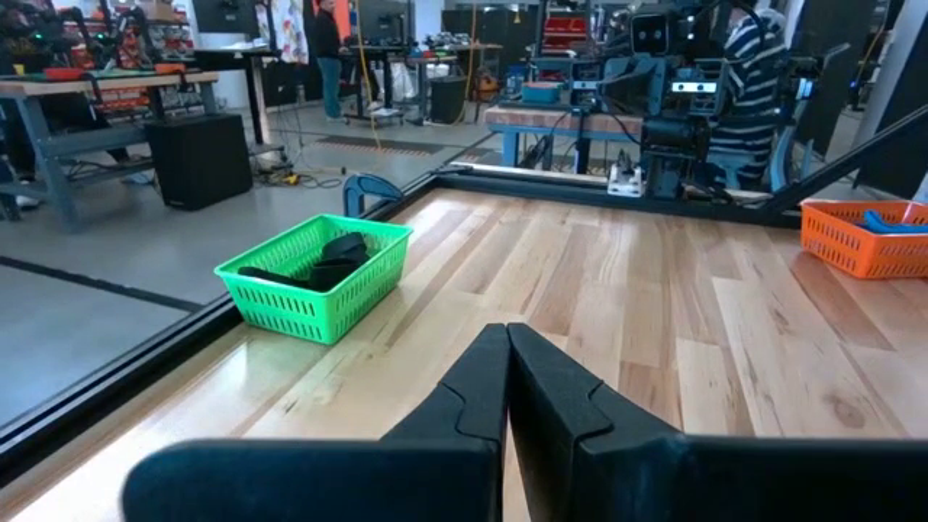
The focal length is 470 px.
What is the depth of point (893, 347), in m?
0.392
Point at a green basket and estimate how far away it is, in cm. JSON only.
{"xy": [308, 313], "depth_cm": 36.3}
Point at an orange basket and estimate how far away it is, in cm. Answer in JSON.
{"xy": [877, 255], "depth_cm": 48.8}
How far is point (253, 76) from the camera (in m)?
4.312
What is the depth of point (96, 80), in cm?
247.6
